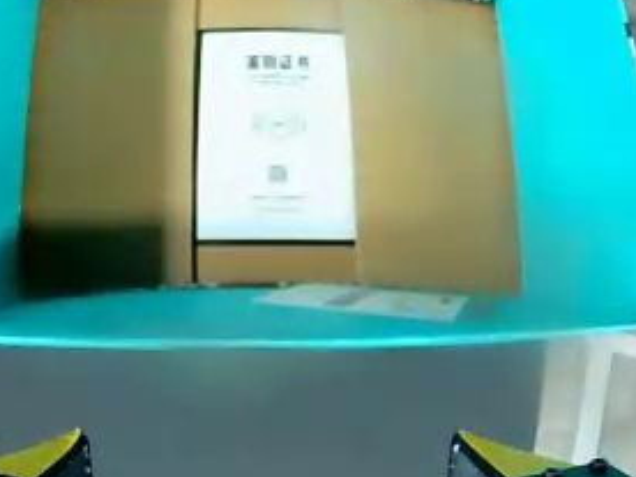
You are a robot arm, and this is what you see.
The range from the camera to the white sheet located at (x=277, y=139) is 35 cm.
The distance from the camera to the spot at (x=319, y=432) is 34 cm.
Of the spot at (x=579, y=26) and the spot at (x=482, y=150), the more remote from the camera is the spot at (x=482, y=150).
